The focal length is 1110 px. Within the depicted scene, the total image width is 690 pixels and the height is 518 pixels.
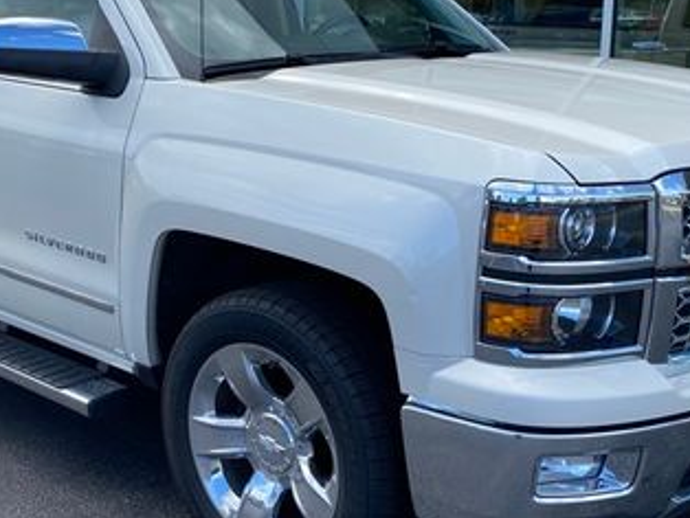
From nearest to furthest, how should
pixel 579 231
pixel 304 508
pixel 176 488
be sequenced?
pixel 579 231 < pixel 304 508 < pixel 176 488

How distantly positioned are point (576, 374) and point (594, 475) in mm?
246

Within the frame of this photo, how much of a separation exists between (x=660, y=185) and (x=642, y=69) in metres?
1.41

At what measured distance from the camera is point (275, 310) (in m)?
3.01

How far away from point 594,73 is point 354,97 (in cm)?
104

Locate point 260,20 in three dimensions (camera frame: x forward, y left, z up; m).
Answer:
(3.74, 0.29, 0.81)

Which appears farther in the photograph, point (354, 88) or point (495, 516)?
point (354, 88)

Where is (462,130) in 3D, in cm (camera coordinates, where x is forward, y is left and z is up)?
(273, -28, 31)

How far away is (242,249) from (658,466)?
4.33 ft

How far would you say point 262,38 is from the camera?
3.65m

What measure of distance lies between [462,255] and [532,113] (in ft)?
1.73

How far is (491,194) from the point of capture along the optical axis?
8.43ft

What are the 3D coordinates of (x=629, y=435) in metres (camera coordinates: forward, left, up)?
(2.60, -0.65, -0.41)

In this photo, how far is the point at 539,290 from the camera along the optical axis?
8.39 feet

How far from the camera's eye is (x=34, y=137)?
3689 millimetres

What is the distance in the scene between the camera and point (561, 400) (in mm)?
2549

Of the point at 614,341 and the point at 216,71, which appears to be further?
the point at 216,71

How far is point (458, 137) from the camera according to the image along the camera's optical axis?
269 cm

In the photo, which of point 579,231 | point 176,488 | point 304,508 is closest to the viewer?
point 579,231

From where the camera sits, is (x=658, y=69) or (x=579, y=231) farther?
(x=658, y=69)

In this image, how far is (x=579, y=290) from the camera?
2563 mm

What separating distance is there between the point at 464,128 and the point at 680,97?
0.88 meters

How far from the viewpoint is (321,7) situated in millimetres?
4056
